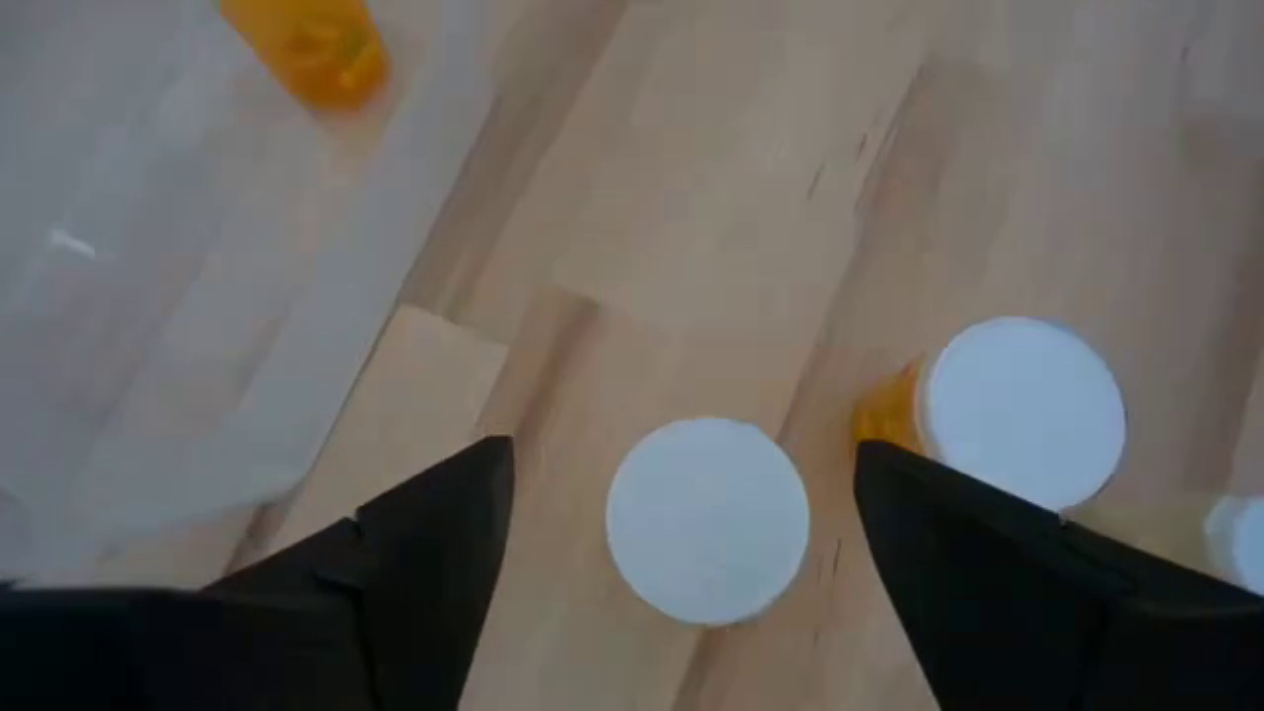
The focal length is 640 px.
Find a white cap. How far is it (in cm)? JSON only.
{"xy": [1024, 421], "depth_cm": 14.6}
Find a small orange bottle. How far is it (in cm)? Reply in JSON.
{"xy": [313, 38], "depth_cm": 19.6}
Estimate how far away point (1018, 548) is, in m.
0.069
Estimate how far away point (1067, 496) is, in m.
0.143
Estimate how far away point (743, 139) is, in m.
0.229
